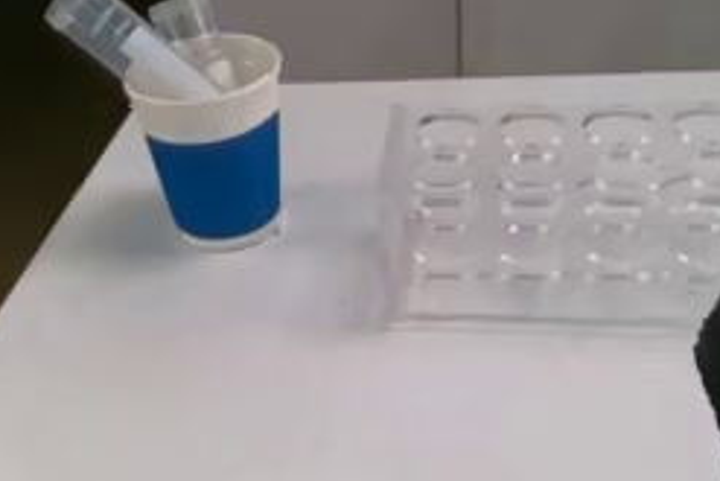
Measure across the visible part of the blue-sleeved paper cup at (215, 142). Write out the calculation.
True size ≈ 6.5 cm
Edges: (147, 142), (278, 142)
Size in the image = 278 - 147 = 131 px
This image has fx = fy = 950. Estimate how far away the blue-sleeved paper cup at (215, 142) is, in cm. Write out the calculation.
Distance from the camera = focal length · true size / size in the image = 950 · 6.5 / 131 = 47.1 cm
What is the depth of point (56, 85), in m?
2.576
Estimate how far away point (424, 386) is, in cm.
40.5
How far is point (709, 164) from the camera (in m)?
0.381
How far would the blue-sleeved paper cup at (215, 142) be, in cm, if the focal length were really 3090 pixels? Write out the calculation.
Distance from the camera = focal length · true size / size in the image = 3090 · 6.5 / 131 = 153.3 cm
